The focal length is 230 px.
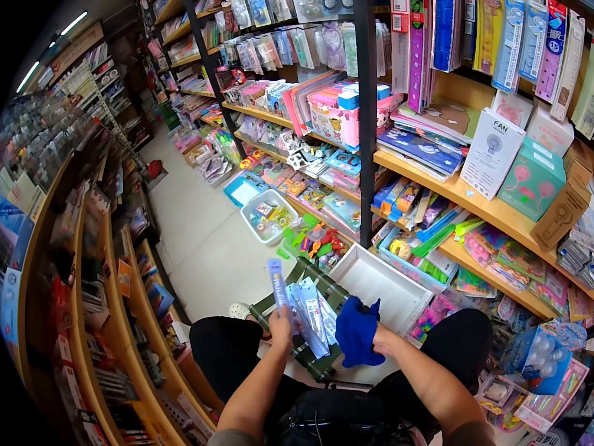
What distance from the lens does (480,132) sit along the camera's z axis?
31.7cm

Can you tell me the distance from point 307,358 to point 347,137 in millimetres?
578

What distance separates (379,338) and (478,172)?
0.414 meters

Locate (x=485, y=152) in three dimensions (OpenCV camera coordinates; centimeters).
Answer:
(37.1, -14.7, 32.7)

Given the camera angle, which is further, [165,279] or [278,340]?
[165,279]

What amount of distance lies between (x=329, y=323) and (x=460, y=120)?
0.639 meters

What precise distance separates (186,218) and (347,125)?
131.8 centimetres

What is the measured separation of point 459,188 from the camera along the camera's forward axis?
41.5 centimetres

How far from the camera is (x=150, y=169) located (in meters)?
1.994

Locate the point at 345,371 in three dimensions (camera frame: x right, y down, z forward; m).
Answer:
(0.167, 0.573, 0.731)

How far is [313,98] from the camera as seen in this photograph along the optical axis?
0.550 m

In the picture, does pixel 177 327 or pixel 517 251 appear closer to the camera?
pixel 517 251

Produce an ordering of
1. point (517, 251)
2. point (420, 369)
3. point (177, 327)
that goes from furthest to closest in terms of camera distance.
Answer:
point (177, 327) > point (517, 251) > point (420, 369)

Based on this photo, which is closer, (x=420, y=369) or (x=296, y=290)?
(x=420, y=369)

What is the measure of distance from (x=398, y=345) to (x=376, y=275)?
0.587 meters

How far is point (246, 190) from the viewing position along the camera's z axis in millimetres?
1439

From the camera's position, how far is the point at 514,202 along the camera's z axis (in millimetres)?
340

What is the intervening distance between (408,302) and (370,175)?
1.931ft

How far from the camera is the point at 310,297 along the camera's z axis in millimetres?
637

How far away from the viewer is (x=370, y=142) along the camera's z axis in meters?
0.502

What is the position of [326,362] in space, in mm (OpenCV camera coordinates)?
(67, 373, 525)

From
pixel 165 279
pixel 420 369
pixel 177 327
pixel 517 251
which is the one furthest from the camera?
pixel 165 279

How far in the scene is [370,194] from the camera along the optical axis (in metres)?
0.665
